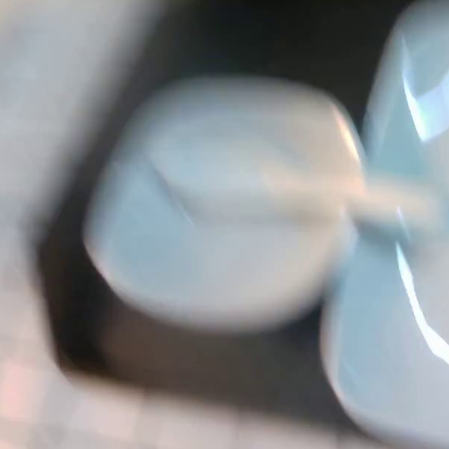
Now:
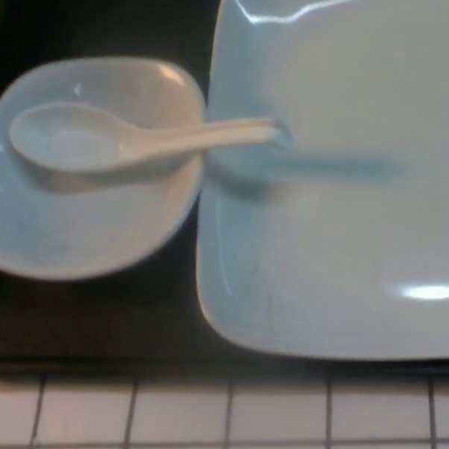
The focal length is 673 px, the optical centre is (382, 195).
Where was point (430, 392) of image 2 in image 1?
out of view
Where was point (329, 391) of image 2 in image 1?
out of view
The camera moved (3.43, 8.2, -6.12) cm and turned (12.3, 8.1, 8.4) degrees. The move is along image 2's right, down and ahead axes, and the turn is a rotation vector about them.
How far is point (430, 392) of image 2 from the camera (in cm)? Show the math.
Match in image 1: out of view, so can't triangulate
Estimated depth ≈ 31.6 cm
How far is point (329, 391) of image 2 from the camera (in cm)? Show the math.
Match in image 1: out of view, so can't triangulate
Estimated depth ≈ 32.1 cm
